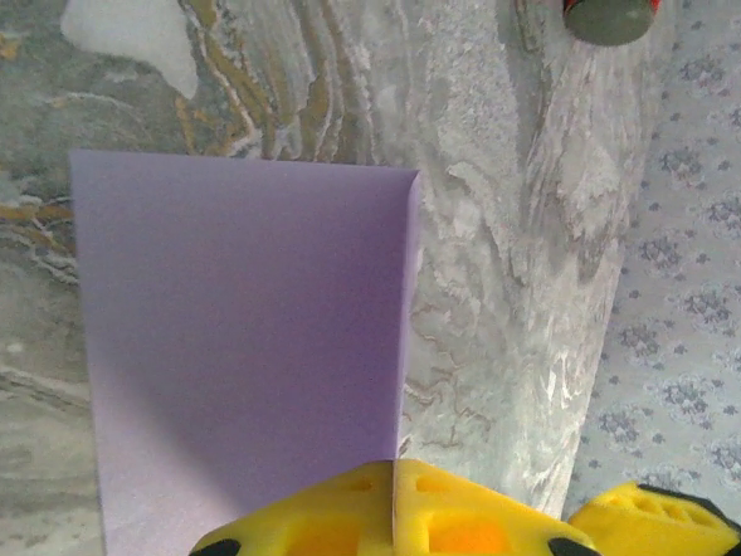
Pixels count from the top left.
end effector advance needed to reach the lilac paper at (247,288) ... 2 cm
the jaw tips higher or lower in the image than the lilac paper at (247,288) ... Lower
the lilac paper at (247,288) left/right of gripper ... Left
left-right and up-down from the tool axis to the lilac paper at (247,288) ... 3 cm to the left, 3 cm up
